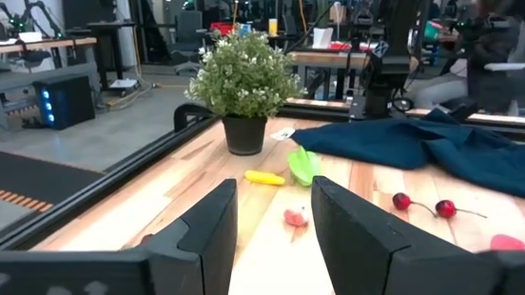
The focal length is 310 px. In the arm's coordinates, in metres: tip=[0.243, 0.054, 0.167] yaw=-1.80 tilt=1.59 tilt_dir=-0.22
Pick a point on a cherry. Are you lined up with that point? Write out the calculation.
Cherry: pixel (447, 209)
Going straight down, the gripper lands: below the image
Error right in the image ≈ 0.244 m
Error up in the image ≈ 0.238 m
Image right, in the arm's axes = (cos(yaw), sin(yaw)) = (cos(-1.80), sin(-1.80)) = (-0.227, -0.974)
Image up, in the arm's axes = (-sin(yaw), cos(yaw)) = (0.974, -0.227)
Move = error right · image right + error up · image up = 0.244 · (-0.227, -0.974) + 0.238 · (0.974, -0.227) = (0.176, -0.292) m
Target = tip + move = (0.243, 0.054) + (0.176, -0.292) = (0.419, -0.238) m
Distance to move = √(0.176² + (-0.292)²) = 0.341 m
Lined up (within 0.02 m)? 0.341 ≥ 0.02, so no
